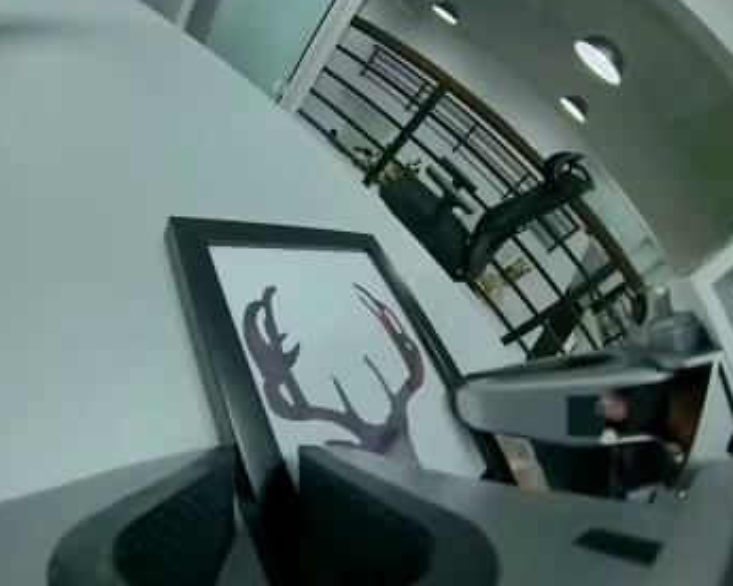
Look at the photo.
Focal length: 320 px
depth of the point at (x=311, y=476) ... 4.0 in
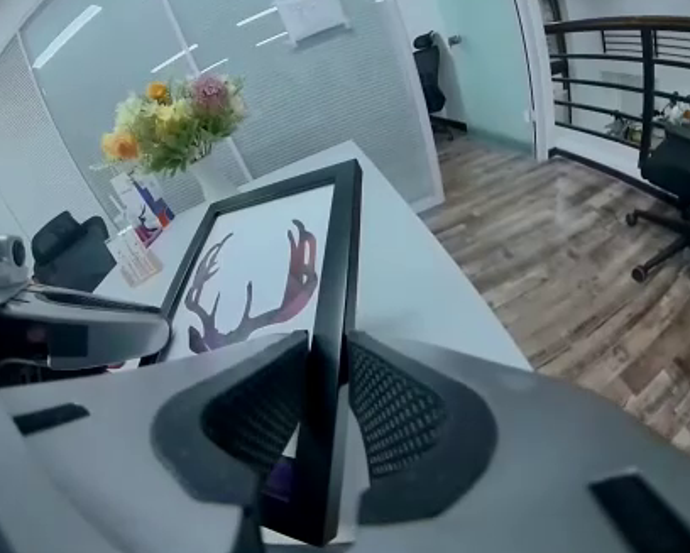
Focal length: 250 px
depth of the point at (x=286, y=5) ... 32.2 in
